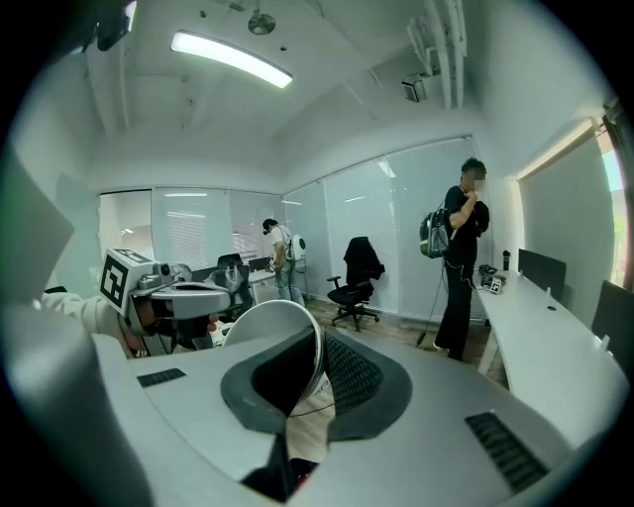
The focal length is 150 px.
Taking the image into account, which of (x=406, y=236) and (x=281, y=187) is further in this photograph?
(x=281, y=187)

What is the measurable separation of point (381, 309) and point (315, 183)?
7.906 ft

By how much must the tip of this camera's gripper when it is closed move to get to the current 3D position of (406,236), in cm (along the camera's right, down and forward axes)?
(110.4, -32.6, 167.3)

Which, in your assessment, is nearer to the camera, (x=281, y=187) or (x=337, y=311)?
(x=337, y=311)

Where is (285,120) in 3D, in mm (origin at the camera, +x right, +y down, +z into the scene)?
(-704, -2697, 2306)

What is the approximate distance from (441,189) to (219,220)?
3237 mm

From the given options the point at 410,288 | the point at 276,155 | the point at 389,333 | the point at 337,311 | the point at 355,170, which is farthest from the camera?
the point at 276,155

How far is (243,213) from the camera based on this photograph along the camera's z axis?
2.51m

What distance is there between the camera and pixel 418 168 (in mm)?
1530

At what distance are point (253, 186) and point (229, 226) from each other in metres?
0.91

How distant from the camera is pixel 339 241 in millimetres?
2448

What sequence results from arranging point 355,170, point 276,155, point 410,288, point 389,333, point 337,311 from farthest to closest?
point 276,155 → point 337,311 → point 355,170 → point 410,288 → point 389,333

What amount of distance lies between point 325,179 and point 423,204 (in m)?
1.60

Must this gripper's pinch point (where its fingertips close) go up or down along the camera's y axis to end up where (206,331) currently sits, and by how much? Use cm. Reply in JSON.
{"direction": "down", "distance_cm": 6.8}

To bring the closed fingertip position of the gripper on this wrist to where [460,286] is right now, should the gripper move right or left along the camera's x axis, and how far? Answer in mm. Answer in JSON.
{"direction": "right", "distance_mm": 1096}

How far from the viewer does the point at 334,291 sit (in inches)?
82.67

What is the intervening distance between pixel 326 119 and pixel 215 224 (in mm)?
2665

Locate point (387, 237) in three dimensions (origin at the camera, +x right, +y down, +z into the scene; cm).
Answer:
(90.0, -27.3, 193.5)

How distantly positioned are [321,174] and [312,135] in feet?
2.86

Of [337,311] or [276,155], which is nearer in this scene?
[337,311]

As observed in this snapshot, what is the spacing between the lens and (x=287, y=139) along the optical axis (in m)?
2.77

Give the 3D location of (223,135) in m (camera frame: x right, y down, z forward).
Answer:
(-1.809, -2.253, 2.016)

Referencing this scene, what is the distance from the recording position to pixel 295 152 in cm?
271.5

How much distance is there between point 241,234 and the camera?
8.231 feet

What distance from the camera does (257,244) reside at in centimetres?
275.3

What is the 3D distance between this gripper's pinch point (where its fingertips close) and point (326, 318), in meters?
2.30

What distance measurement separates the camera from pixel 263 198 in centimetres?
279.0
